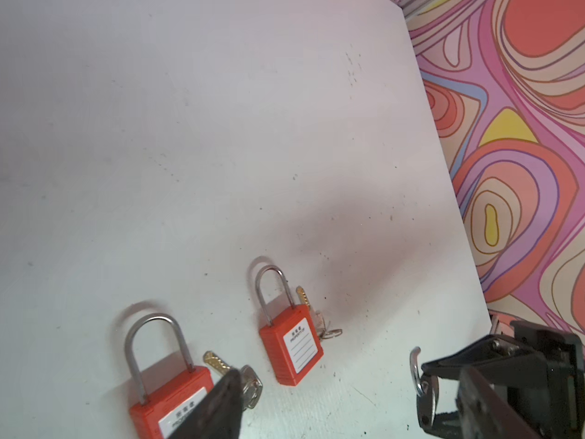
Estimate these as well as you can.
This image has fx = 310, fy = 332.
<question>Check which of the point at (64, 74) and the point at (579, 224) is farther from the camera.</question>
<answer>the point at (579, 224)</answer>
<question>please estimate depth for the point at (434, 92)</question>
<answer>69.2cm</answer>
<question>Work out how far the point at (409, 180) is from the point at (579, 224).</question>
<answer>39.7cm</answer>
<question>I need to know: is the point at (358, 275) over 80cm from the camera? Answer yes or no.</question>
<answer>no</answer>
<question>Say the depth of the point at (409, 180).</question>
<answer>49.7cm</answer>
<question>Given 200cm, is the point at (481, 258) nearer the camera than that? Answer yes or no.</question>
<answer>yes</answer>
